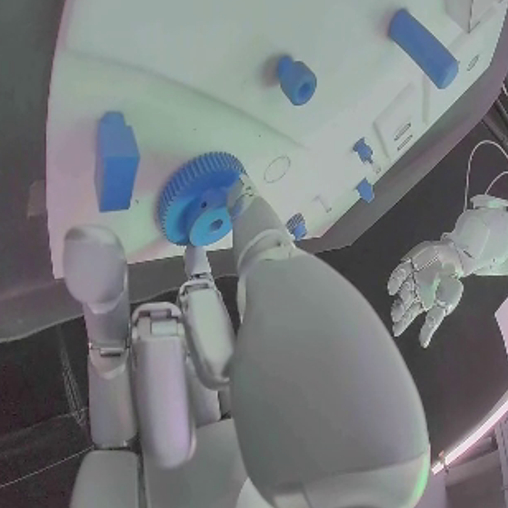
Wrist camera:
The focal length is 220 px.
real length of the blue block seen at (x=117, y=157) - 3 cm
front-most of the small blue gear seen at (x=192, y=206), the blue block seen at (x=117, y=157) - the blue block
